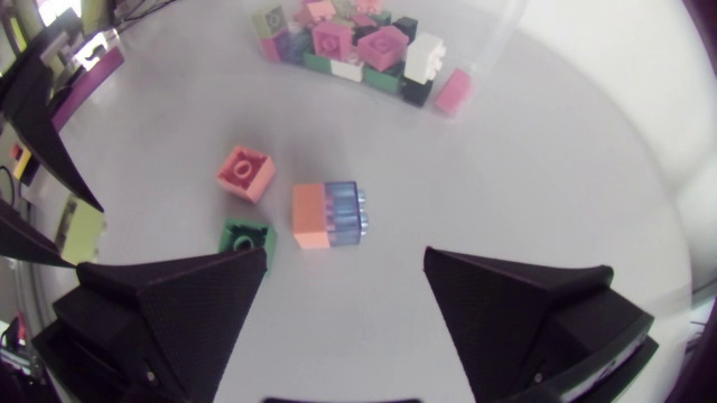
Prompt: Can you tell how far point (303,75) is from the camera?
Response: Point (303,75) has a depth from the camera of 248 mm.

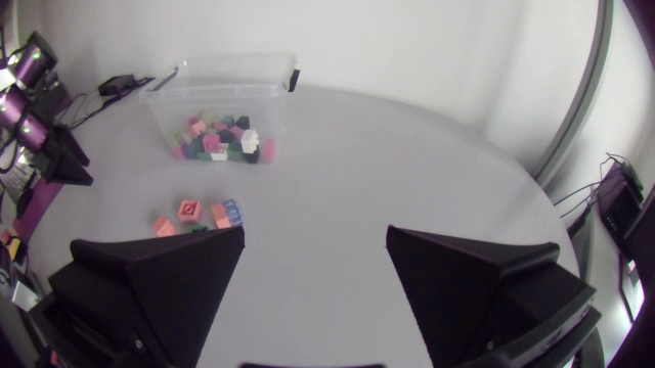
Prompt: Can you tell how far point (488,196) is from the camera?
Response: Point (488,196) has a depth from the camera of 422 mm.

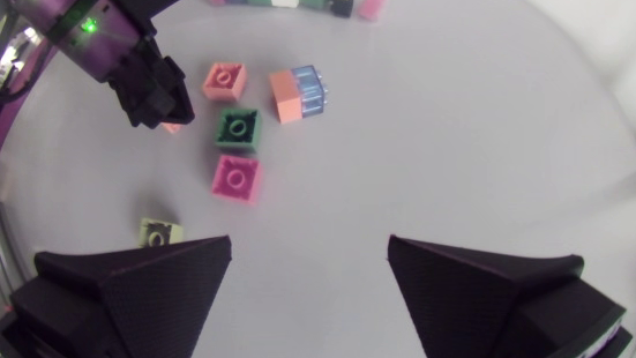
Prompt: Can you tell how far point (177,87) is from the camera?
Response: Point (177,87) has a depth from the camera of 166 mm.

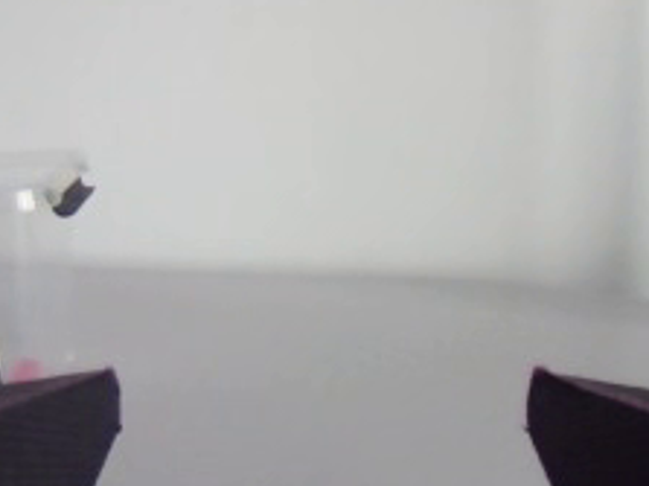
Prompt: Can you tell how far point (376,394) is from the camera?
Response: Point (376,394) has a depth from the camera of 513 mm.

